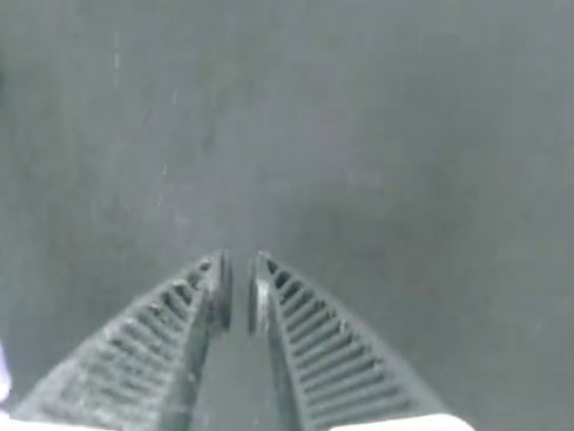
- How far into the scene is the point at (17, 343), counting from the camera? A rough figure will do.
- 0.17 meters
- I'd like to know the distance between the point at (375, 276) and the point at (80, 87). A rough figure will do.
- 0.13 meters
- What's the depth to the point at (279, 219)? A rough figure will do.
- 0.19 meters
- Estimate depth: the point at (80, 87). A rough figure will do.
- 0.19 meters
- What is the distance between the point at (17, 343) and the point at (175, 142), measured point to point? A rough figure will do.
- 0.08 meters
